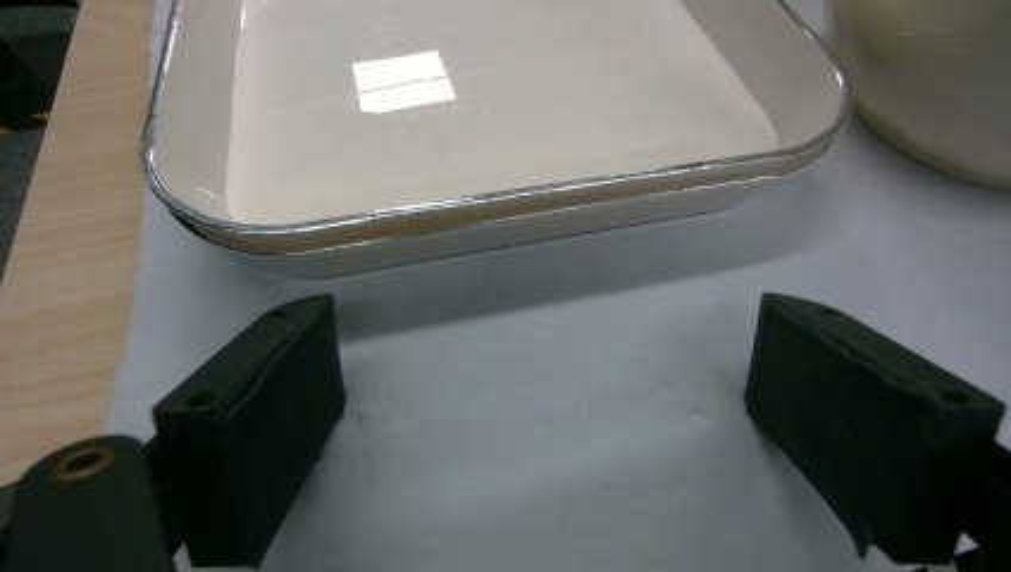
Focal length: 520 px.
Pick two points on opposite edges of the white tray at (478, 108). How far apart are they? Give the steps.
Actual span: about 13.8 cm
Edges: (146, 137), (833, 137)
Apparent span = 833 - 146 = 687 px
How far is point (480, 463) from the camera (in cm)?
9.5
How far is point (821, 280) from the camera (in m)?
0.120
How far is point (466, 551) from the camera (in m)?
0.088
